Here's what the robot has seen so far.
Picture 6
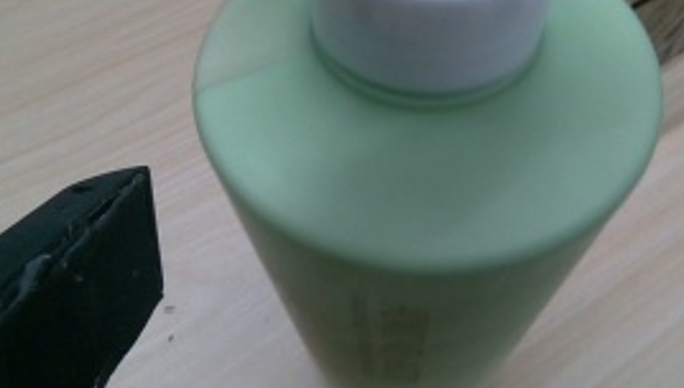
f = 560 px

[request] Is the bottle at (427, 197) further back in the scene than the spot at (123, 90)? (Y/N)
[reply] N
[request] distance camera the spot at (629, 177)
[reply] The range from the camera to the spot at (629, 177) is 88mm.
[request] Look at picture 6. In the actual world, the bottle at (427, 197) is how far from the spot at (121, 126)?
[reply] distance from the bottle at (427, 197) to the spot at (121, 126) is roughly 279mm
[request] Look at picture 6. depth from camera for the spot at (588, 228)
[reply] The spot at (588, 228) sits 86mm from the camera.
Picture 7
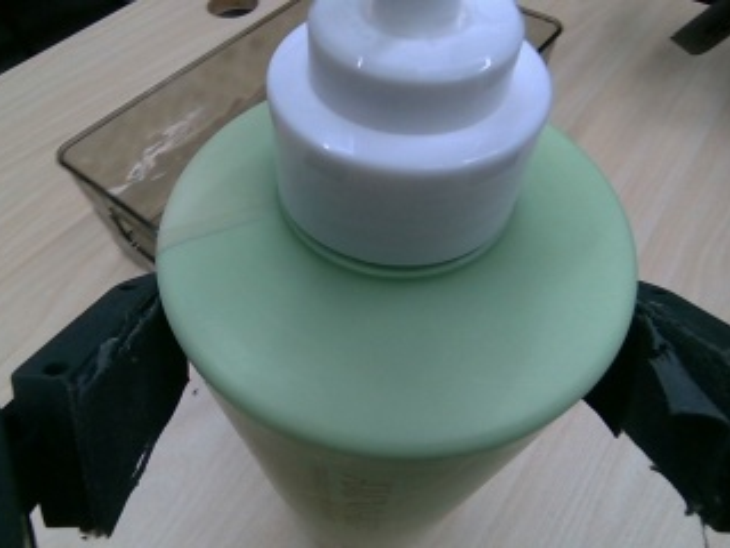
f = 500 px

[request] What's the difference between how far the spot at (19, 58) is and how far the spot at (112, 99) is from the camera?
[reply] The camera's distance to the spot at (19, 58) is greater than its distance to the spot at (112, 99) by 1005mm.
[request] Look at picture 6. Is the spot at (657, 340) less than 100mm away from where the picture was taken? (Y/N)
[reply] N
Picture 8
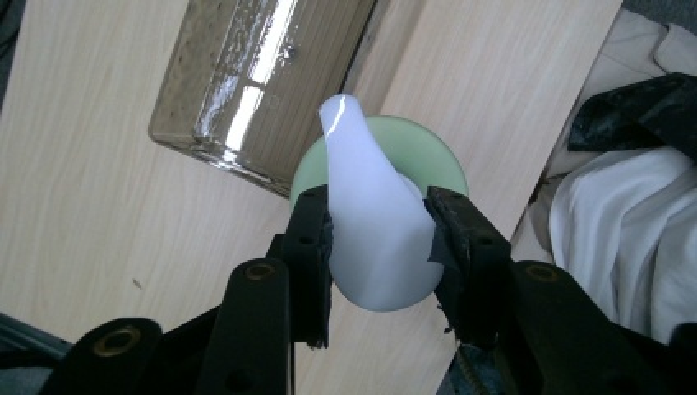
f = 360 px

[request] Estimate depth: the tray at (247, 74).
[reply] From the viewpoint of this photo, the tray at (247, 74) is 385mm away.
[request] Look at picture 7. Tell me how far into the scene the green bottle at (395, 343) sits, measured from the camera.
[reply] The z-distance from the camera to the green bottle at (395, 343) is 69mm.
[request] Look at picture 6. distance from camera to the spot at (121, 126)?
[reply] The z-distance from the camera to the spot at (121, 126) is 325mm.
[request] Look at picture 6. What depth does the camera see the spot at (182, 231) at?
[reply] Judging by eye, the spot at (182, 231) is 288mm from the camera.
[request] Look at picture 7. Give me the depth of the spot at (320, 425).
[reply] The spot at (320, 425) appears at a camera distance of 64mm.
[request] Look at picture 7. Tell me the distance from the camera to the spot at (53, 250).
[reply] Seen from the camera, the spot at (53, 250) lies at a depth of 303mm.
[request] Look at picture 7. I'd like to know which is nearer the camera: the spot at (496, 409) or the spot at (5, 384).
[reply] When the spot at (496, 409) and the spot at (5, 384) are compared by distance to the camera, the closer is the spot at (496, 409).
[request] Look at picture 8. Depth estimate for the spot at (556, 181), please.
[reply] The estimated depth of the spot at (556, 181) from the camera is 425mm.
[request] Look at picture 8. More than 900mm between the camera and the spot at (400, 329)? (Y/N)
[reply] N
